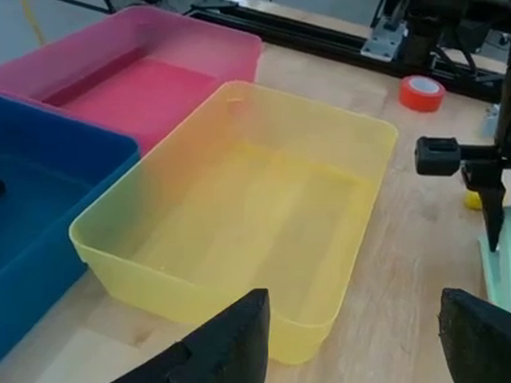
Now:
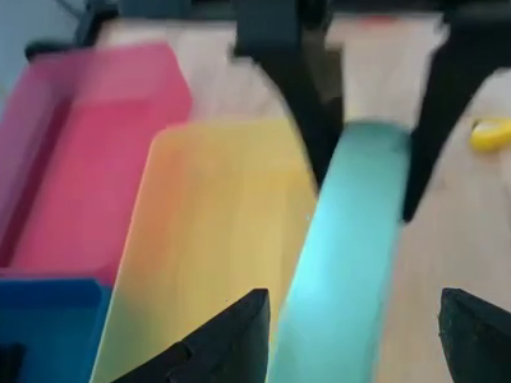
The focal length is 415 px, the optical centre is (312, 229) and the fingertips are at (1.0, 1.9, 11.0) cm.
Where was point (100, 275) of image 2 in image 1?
[140, 139]
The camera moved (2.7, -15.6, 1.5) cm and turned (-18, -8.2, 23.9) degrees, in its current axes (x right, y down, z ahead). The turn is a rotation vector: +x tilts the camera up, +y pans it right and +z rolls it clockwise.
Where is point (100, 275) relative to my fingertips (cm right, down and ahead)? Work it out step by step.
Match in image 1: (140, 139)
Lens distortion: small
Without the rotation = (140, 139) rotated by (18, 8.2, -23.9) degrees = (143, 74)
Disparity in y = 74 − 275 = -201 px
Pixels from centre = 74 − 229 = -155 px
Depth = (focal length × move down − pixels from centre × move ahead) ÷ disparity = (415 × (-15.6) − (-155) × 1.5) ÷ (-201) = (-6474 − (-232.5)) ÷ (-201) = -6241.5 ÷ (-201) = 31.1 cm
Right of the camera ≈ -16.1 cm
Down from the camera ≈ 3.5 cm
Offset = (right, down, depth) − fingertips = (-16.1, 3.5, 31.1) − (1.0, 1.9, 11.0) = (-17.1, 1.6, 20.1) cm
Between the fingers? no
